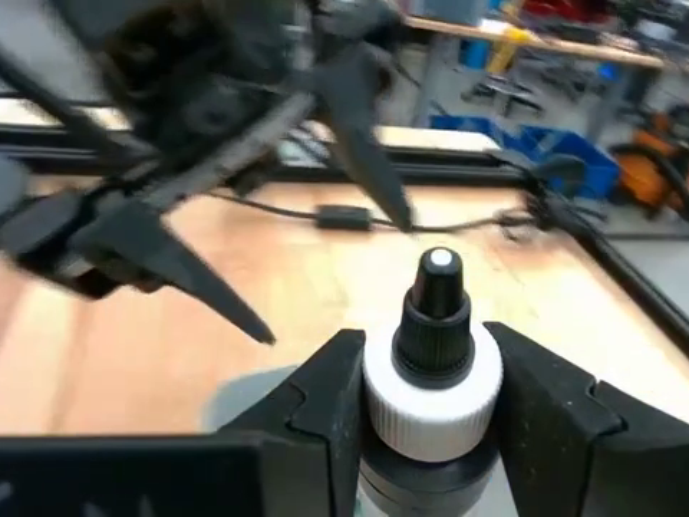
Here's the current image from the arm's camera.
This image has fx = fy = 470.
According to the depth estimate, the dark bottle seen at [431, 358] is 3.2 in from the camera.
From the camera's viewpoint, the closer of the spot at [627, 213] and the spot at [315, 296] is the spot at [315, 296].
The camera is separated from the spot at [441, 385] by 3.2 in.
